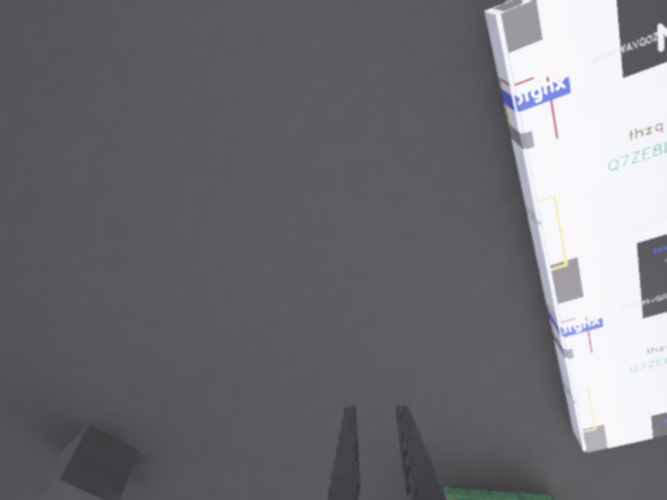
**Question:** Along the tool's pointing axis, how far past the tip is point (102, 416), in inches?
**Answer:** About 2in, forward only.

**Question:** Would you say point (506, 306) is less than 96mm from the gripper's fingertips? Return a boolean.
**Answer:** True

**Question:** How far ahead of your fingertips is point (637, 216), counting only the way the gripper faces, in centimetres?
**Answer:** Something like 4cm.

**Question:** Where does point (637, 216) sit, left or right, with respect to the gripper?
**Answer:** Right for point (637, 216).

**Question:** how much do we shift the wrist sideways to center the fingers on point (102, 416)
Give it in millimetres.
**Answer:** Should be 125mm left.

